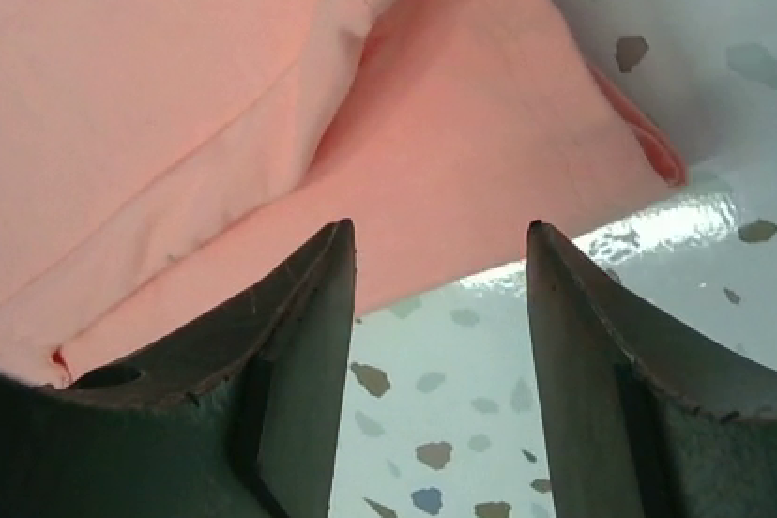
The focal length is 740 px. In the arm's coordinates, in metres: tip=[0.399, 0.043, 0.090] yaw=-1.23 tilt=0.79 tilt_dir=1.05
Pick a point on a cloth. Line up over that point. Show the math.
Cloth: pixel (152, 32)
Going straight down, the gripper lands at: (573, 155)
Offset right in the image: about -0.191 m
Offset up in the image: about 0.017 m
Image right, in the arm's axes = (cos(yaw), sin(yaw)) = (cos(-1.23), sin(-1.23)) = (0.334, -0.942)
Image up, in the arm's axes = (-sin(yaw), cos(yaw)) = (0.942, 0.334)
Move = offset right * image right + offset up * image up = -0.191 * (0.334, -0.942) + 0.017 * (0.942, 0.334) = (-0.048, 0.186) m
New position = tip + move = (0.399, 0.043) + (-0.048, 0.186) = (0.351, 0.229) m
Distance to move = sqrt((-0.048)^2 + 0.186^2) = 0.192 m
Lined up already (within 0.02 m)? 0.192 >= 0.02, so no
